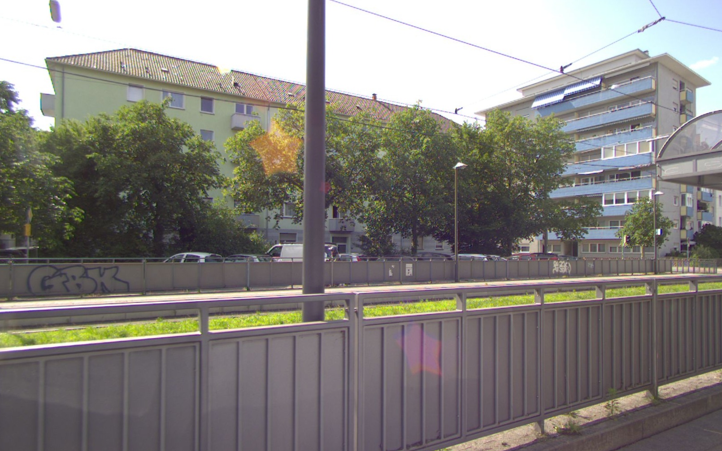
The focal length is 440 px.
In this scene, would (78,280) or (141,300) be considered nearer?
(141,300)

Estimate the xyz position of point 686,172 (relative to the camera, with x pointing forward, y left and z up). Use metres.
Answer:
(6.43, -4.76, 0.73)

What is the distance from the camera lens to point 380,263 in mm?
15908

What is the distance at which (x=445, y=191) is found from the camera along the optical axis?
112 ft

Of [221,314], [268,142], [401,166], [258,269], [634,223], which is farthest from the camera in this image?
[634,223]

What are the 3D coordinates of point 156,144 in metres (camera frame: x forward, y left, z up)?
(22.47, 10.28, 3.89)

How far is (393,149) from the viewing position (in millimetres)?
31268

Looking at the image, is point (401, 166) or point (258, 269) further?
point (401, 166)

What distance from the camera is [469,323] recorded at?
8.57 m

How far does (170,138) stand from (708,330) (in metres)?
23.1

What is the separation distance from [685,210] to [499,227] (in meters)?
34.9

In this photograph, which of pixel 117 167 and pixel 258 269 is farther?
pixel 117 167

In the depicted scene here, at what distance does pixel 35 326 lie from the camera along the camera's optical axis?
843cm

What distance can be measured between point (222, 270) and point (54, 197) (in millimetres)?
14273

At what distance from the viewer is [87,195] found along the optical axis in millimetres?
23607

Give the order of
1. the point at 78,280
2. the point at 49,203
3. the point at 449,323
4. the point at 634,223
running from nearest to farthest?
the point at 449,323, the point at 78,280, the point at 49,203, the point at 634,223

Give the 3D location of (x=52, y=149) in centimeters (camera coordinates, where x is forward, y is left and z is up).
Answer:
(2211, 1525, 361)

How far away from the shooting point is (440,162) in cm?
3265

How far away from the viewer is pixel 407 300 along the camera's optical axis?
12.1 meters

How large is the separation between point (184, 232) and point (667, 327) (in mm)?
25731

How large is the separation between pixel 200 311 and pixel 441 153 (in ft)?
76.5

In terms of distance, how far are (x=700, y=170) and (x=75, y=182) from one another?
24513 millimetres

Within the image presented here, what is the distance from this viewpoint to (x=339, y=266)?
49.5ft
